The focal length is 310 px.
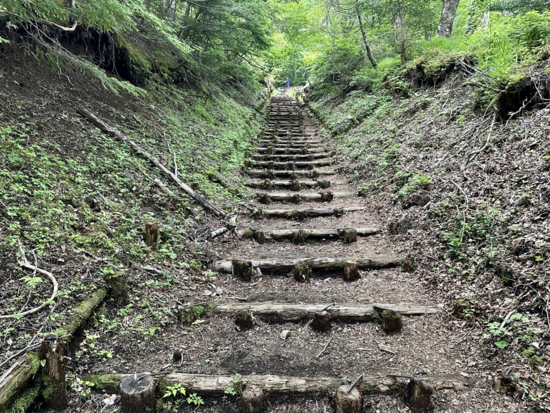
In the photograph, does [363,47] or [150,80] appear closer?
[150,80]

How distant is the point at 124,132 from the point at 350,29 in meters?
9.77

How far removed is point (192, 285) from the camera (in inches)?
151

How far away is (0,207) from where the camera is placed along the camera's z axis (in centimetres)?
301

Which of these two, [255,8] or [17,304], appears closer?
[17,304]

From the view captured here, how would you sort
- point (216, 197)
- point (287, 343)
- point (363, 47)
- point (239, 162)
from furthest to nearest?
1. point (363, 47)
2. point (239, 162)
3. point (216, 197)
4. point (287, 343)

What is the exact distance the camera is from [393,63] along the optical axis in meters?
10.8

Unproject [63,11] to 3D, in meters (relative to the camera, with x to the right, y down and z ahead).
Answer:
(-2.66, -2.45, 3.89)

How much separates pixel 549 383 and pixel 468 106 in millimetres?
5339

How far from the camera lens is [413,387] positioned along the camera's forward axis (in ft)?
7.92

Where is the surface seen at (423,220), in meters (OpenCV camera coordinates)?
(2.22, 0.20, 4.61)

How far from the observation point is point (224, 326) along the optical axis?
3.36 m

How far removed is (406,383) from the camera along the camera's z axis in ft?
8.32

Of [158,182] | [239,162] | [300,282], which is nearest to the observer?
[300,282]

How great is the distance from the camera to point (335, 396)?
241cm

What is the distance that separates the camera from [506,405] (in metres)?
2.32

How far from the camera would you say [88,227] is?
3539mm

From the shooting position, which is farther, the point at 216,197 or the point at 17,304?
the point at 216,197

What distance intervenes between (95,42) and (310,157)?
19.8 ft

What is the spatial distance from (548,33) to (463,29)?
7.71 m

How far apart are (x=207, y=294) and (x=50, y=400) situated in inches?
69.9

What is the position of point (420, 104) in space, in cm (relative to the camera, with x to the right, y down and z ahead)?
(366, -257, 775)

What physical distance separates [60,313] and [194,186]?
3.38 metres
